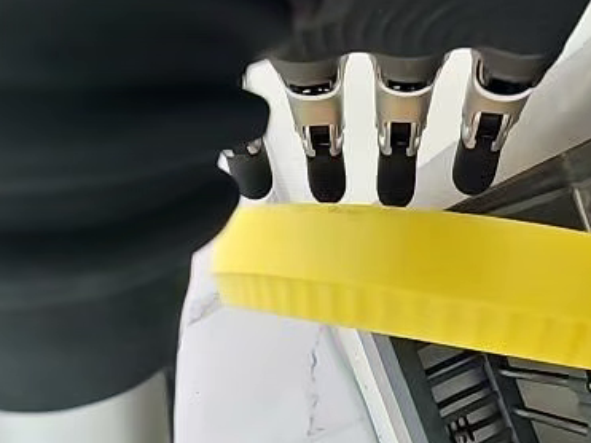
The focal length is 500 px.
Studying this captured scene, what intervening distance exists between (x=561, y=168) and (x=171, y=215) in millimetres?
168

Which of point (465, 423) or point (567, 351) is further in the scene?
point (465, 423)

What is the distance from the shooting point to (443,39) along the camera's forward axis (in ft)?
0.288

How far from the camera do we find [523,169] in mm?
193

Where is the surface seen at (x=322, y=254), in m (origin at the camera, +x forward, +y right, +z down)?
(0.132, 0.007, 0.009)

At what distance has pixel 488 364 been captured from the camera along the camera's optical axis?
0.329 metres

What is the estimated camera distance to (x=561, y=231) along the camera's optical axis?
11.3 cm

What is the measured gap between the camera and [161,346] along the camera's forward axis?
65 mm

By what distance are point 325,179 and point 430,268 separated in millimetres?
74

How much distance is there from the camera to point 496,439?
1.067 ft

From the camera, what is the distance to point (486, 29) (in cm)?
8.5

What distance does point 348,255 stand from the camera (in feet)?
0.420

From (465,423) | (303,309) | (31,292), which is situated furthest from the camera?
(465,423)

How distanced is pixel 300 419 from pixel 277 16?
45.1 cm

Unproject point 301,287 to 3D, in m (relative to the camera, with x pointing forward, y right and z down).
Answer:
(0.136, 0.002, 0.018)

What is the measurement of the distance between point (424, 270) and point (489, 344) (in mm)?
25

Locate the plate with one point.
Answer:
(507,289)

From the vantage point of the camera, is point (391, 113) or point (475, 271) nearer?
point (475, 271)
